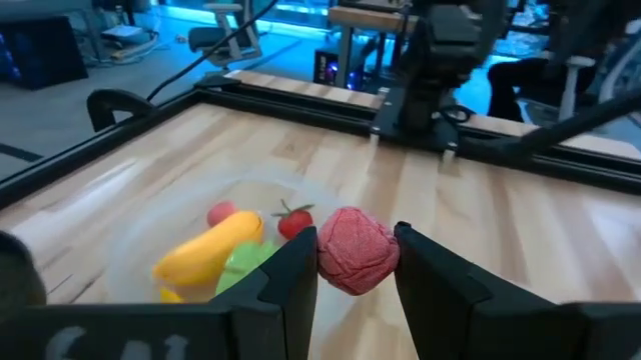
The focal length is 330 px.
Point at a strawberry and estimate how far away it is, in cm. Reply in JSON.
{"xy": [296, 219], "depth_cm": 28.8}
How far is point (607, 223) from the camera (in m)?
0.370
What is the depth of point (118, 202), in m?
0.337
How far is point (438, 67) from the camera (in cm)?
40.0
